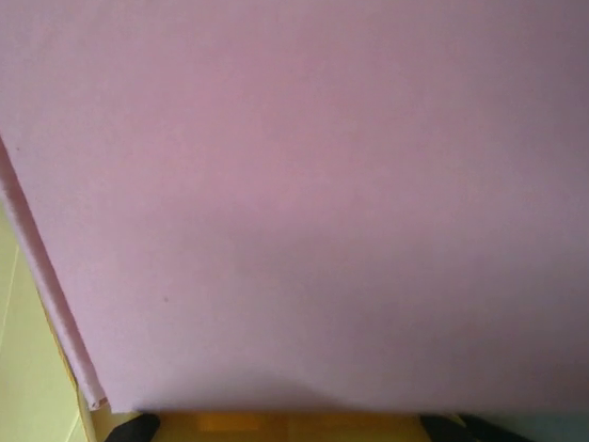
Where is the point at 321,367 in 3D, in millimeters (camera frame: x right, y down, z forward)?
(4, 23, 68)

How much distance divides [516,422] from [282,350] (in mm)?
39

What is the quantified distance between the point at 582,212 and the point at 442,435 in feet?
0.12

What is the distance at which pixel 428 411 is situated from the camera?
59 millimetres

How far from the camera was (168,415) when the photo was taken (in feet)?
0.21

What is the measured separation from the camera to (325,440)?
0.06 metres

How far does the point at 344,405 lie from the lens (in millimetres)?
58

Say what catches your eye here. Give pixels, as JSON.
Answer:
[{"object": "box", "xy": [301, 167]}]

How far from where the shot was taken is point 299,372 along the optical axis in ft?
0.23

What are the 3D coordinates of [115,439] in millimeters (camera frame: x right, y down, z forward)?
(-24, 30, 57)

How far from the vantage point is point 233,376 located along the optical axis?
69mm

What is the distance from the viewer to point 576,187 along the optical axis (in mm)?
57

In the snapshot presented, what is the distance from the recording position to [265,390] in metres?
0.07
